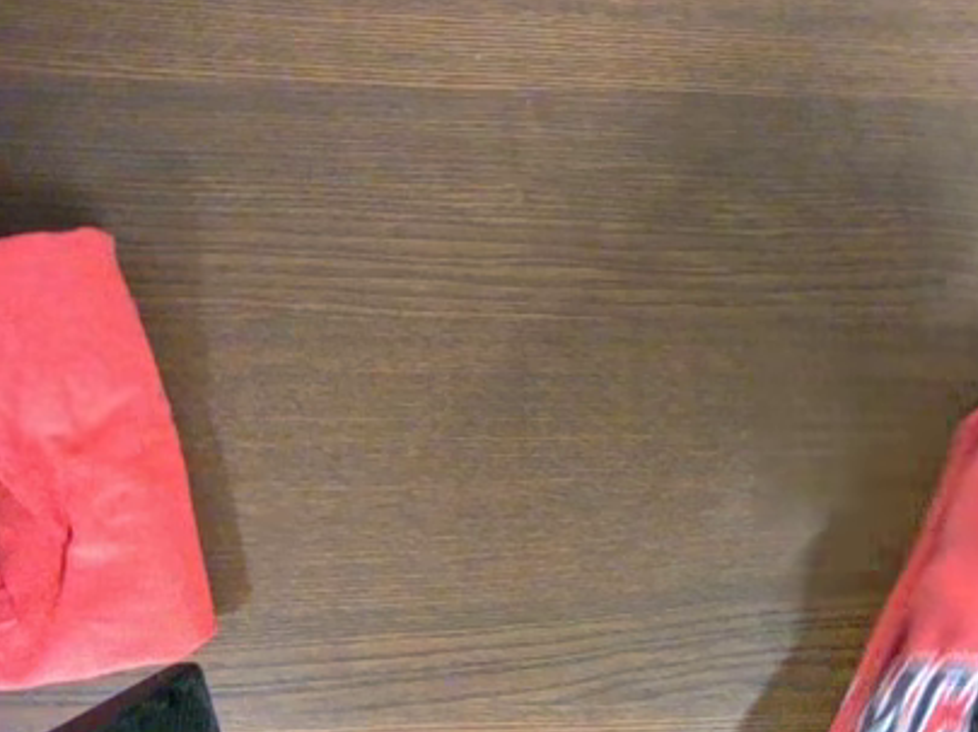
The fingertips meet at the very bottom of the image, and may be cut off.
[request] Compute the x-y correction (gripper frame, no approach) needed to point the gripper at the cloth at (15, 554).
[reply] 23.1 centimetres left; 10.8 centimetres down.
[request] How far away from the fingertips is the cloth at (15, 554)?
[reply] 31.4 centimetres.
